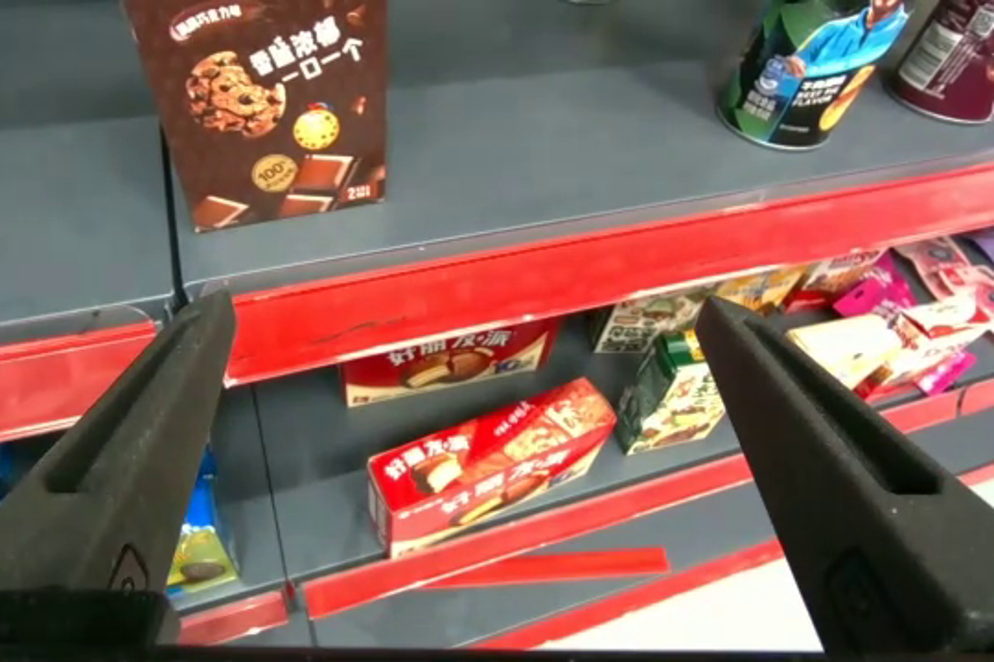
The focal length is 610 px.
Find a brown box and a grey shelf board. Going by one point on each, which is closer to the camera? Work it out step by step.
Brown box: pixel (265, 67), depth ≈ 23.7 cm
Grey shelf board: pixel (560, 138), depth ≈ 35.3 cm
Depths: 23.7 < 35.3
Answer: brown box
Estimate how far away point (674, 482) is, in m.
0.76
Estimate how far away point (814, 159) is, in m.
0.35
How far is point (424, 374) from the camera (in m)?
0.71
